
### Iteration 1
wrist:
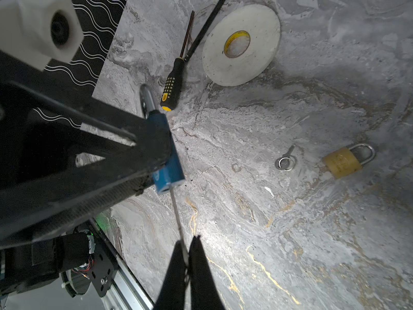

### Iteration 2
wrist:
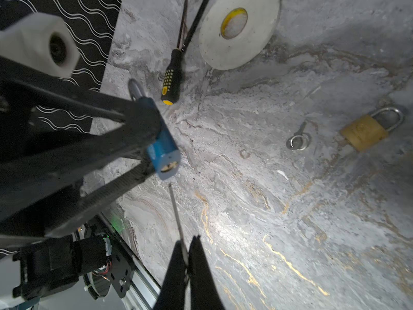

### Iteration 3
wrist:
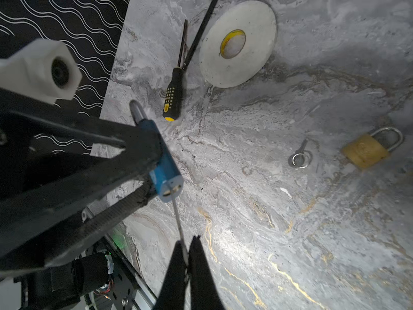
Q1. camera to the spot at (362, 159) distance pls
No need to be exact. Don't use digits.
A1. One hundred seventy-nine millimetres.

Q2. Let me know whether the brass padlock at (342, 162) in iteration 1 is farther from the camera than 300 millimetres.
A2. No.

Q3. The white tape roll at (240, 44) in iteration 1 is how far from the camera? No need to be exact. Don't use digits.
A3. Two hundred seventy-five millimetres.

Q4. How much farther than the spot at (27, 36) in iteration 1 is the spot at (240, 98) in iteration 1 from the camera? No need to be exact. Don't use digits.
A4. One hundred seventy-eight millimetres.

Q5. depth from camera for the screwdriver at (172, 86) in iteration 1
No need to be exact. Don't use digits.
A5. Two hundred ninety-eight millimetres.

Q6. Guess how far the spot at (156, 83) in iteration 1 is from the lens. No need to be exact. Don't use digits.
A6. Three hundred fifty-two millimetres.

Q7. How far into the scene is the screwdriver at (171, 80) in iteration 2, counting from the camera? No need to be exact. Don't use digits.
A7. Two hundred eighty-nine millimetres.

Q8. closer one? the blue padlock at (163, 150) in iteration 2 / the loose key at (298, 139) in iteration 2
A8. The blue padlock.

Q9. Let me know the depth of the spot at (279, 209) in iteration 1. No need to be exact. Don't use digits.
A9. Two hundred twenty-five millimetres.

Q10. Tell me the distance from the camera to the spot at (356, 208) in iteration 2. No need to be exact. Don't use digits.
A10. One hundred eighty-one millimetres.

